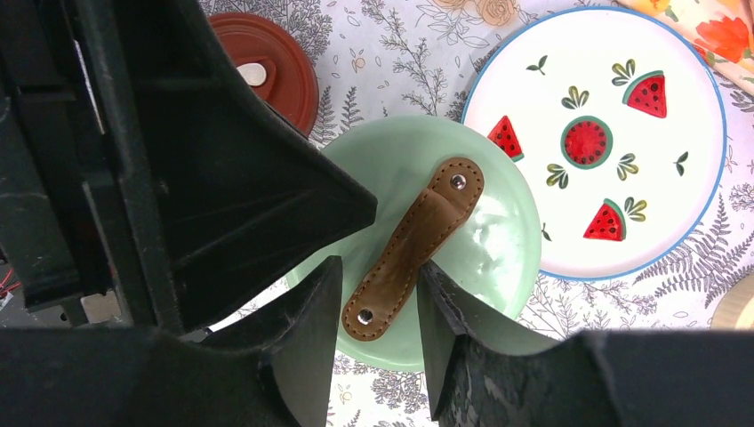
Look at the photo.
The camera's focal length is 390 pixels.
keeping the gripper still, which horizontal direction in the frame should the strap @ (441, 209) go to line up with it? Format: JSON
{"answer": "left"}
In relation to the dark red lid @ (258, 42), is the strap @ (441, 209) right or left in the image? Format: JSON
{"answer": "right"}
When the strap @ (441, 209) is moved to the dark red lid @ (258, 42), is the motion up or down in the image? Format: JSON
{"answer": "up"}
To get the strap @ (441, 209) over to the dark red lid @ (258, 42), would it have to move closer to the camera or farther from the camera? Format: JSON
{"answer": "farther"}
